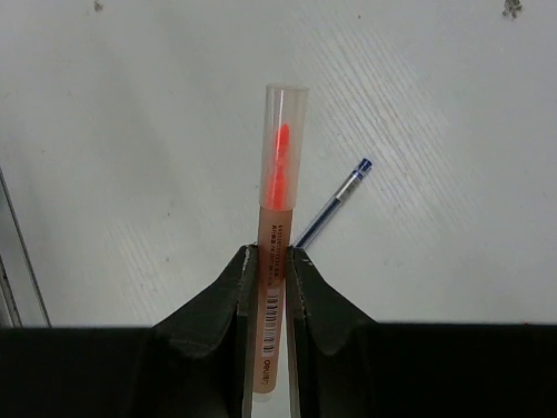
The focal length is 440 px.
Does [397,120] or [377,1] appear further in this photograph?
[377,1]

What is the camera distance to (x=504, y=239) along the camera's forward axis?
30.3 centimetres

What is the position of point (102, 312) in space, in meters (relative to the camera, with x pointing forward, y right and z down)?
(0.335, -0.135, 0.080)

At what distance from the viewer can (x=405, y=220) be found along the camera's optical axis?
1.035ft

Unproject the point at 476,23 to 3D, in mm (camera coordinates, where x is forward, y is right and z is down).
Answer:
(337, 154, -144)

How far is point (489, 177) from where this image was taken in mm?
313

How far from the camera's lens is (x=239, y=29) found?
0.37 meters

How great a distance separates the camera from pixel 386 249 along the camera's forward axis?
1.028 feet

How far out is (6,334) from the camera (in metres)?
0.03

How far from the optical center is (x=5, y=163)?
0.38m

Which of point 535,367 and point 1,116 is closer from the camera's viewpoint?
point 535,367

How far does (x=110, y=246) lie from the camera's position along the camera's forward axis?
0.34m

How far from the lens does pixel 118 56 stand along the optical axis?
0.38 m

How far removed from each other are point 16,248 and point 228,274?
0.32 meters

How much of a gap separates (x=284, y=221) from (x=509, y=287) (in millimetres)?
224

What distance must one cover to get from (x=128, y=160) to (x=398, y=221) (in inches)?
8.63

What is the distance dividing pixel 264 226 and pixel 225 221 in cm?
19.6

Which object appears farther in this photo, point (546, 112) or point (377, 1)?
point (377, 1)

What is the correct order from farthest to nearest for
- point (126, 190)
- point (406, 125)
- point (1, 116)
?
point (1, 116)
point (126, 190)
point (406, 125)

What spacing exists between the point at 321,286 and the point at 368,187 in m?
0.23

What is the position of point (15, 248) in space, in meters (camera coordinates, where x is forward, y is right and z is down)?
(0.357, -0.218, 0.033)

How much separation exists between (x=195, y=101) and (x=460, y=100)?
0.21m

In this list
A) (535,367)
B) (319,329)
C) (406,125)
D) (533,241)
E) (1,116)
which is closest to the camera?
(535,367)
